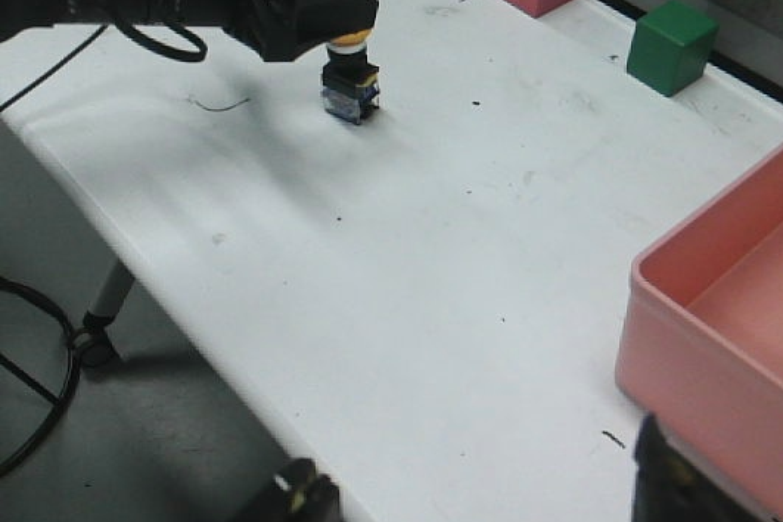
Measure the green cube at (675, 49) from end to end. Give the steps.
Physical size ≈ 6.4 cm
Endpoints: (635, 30), (704, 64)
Size in the image = √((704 - 635)² + (64 - 30)²) = 77 px
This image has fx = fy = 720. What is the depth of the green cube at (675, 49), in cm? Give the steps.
Distance from the camera = focal length · physical size / size in the image = 720 · 6.4 / 77 = 59.8 cm
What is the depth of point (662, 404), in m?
0.403
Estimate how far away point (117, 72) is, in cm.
58.5
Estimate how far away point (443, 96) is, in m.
0.592
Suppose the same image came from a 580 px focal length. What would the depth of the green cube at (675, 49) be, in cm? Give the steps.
Distance from the camera = focal length · physical size / size in the image = 580 · 6.4 / 77 = 48.2 cm
